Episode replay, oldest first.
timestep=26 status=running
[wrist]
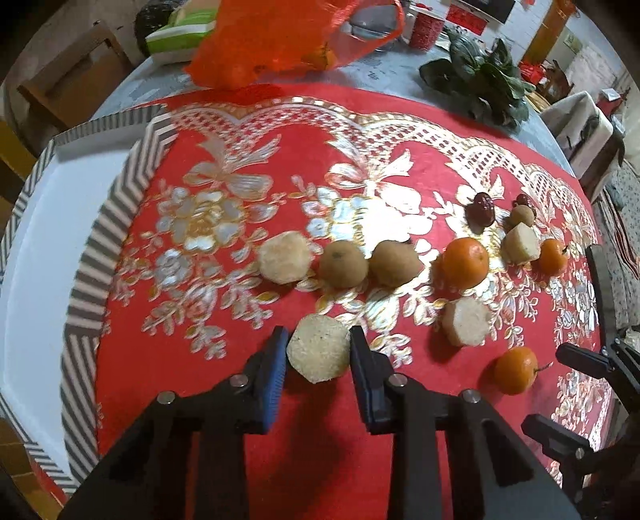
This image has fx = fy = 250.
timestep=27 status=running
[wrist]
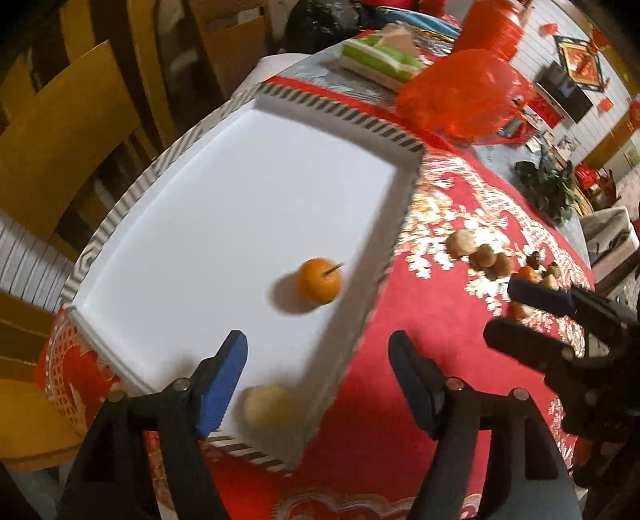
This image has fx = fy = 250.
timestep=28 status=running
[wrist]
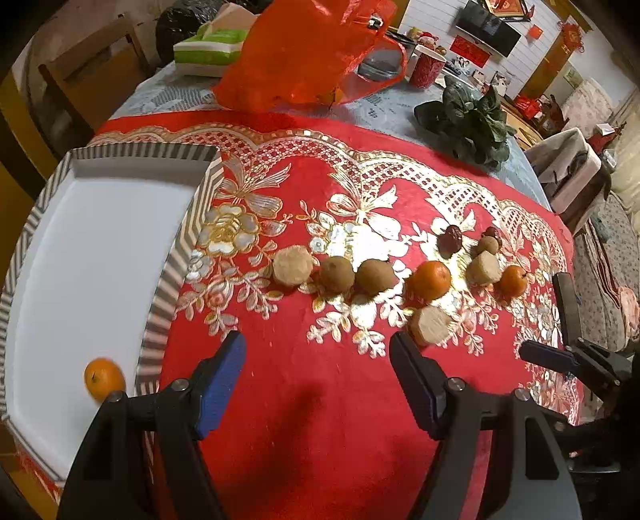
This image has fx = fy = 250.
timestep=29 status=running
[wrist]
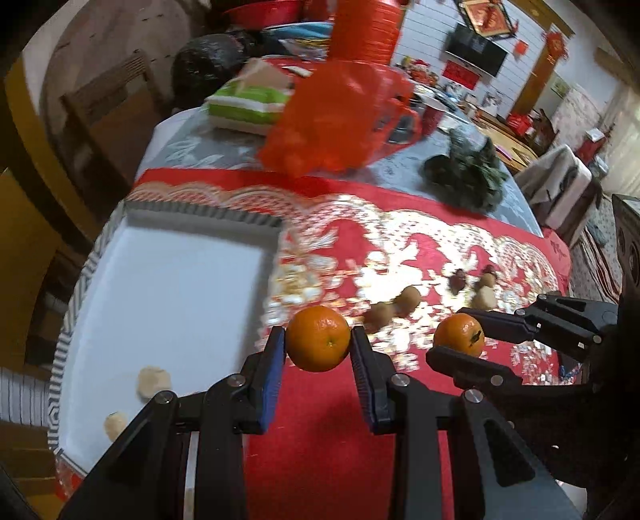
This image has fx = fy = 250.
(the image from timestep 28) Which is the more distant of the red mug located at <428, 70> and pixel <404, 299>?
The red mug located at <428, 70>.
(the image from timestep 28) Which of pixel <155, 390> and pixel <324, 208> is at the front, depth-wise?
Pixel <155, 390>.
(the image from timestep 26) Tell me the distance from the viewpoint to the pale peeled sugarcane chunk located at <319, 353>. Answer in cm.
Approx. 11.1 cm.
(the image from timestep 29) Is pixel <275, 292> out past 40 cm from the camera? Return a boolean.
False
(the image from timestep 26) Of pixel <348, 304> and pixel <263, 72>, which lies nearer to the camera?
Pixel <348, 304>.
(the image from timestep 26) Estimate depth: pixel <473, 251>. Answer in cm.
Approx. 12.4 cm.
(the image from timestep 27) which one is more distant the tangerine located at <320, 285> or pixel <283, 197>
Pixel <283, 197>.
